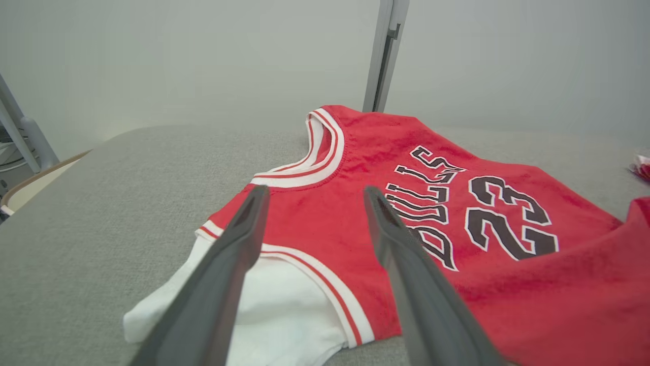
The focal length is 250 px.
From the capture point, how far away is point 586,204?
247 millimetres

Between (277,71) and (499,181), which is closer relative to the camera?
(499,181)

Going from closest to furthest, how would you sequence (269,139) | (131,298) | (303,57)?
1. (131,298)
2. (269,139)
3. (303,57)

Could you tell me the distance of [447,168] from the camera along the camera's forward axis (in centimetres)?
29.2

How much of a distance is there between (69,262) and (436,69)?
781 mm

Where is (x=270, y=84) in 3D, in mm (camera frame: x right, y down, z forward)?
(-143, -246, 668)

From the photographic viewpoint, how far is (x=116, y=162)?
0.320 meters

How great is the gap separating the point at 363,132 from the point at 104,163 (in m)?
0.341

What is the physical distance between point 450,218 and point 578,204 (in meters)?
0.153

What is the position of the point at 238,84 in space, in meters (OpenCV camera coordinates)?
(-0.229, -0.247, 0.663)

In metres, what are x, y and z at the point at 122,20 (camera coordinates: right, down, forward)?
(-0.478, -0.369, 0.562)

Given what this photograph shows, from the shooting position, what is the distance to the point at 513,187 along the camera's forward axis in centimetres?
25.3

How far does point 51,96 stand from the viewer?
0.653m

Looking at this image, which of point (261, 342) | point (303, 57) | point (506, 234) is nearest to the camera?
point (261, 342)

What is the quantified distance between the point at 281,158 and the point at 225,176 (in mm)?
72

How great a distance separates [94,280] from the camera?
0.184 m

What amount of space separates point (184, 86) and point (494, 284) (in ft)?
2.518

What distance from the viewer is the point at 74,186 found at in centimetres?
27.9

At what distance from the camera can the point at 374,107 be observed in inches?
29.21

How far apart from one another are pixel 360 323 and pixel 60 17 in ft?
2.946

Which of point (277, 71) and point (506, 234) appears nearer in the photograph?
point (506, 234)

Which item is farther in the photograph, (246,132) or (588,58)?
(588,58)

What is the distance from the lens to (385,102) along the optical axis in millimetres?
716
